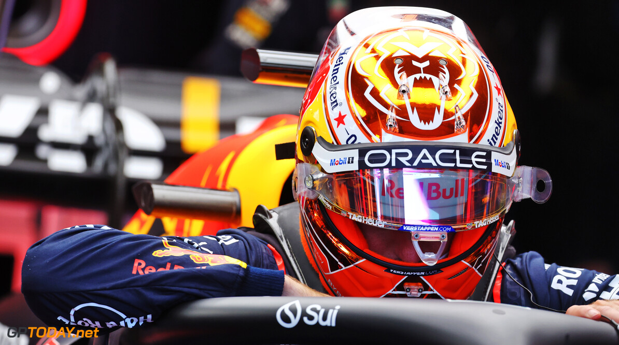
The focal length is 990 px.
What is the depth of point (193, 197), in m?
1.39
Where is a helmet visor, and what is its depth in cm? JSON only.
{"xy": [412, 196], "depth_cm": 111.6}
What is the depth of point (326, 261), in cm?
122.0
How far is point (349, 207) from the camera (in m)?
1.15
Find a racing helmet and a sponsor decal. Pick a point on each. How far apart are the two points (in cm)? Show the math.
Racing helmet: at (407, 157), depth ≈ 111.6 cm
Sponsor decal: at (423, 158), depth ≈ 111.6 cm
Gap across the image ≈ 1.9 cm
Depth gap = 111.6 - 111.6 = 0.0 cm
Distance = √(gap across the image² + depth gap²) = √(1.9² + 0.0²) = 1.9 cm
